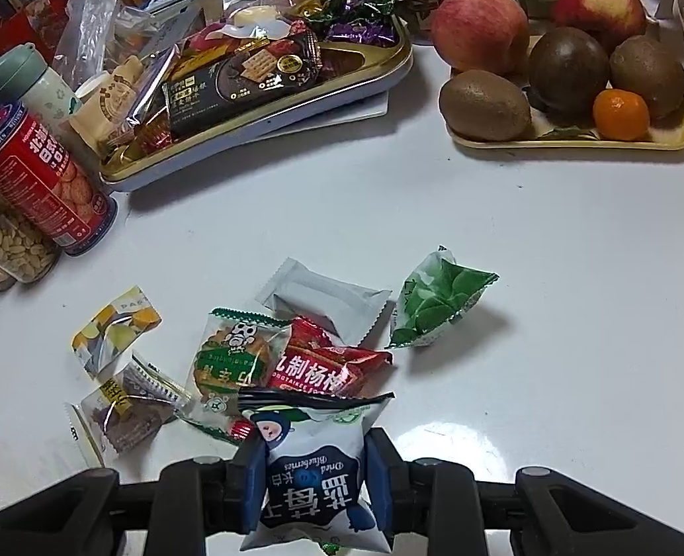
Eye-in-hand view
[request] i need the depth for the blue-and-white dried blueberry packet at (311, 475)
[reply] The camera is 4.6 in from the blue-and-white dried blueberry packet at (311, 475).
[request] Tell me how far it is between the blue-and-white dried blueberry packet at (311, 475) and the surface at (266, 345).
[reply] Approximately 6.7 in.
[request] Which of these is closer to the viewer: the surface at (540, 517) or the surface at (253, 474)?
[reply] The surface at (540, 517), I think.
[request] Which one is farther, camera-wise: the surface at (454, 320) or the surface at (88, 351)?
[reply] The surface at (88, 351) is deeper.
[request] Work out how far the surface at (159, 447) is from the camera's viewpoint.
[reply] It's roughly 11.5 in from the lens.
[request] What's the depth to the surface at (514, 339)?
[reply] Somewhere near 10.0 in.
